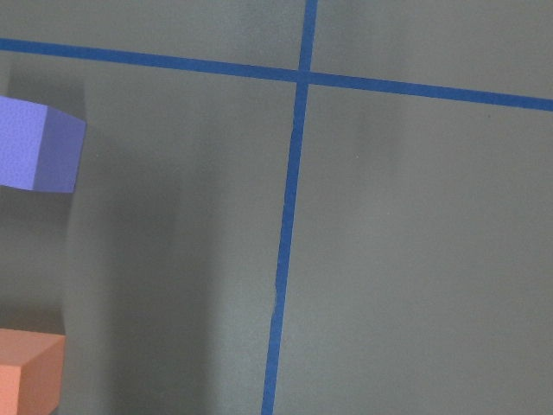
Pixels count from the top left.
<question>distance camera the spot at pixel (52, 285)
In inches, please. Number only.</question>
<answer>13</answer>
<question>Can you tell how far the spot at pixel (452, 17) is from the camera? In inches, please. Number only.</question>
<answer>14</answer>
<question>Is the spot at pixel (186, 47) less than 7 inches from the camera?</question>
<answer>No</answer>
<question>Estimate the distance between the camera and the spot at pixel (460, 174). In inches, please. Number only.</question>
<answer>14</answer>
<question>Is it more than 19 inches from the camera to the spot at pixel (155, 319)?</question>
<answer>No</answer>
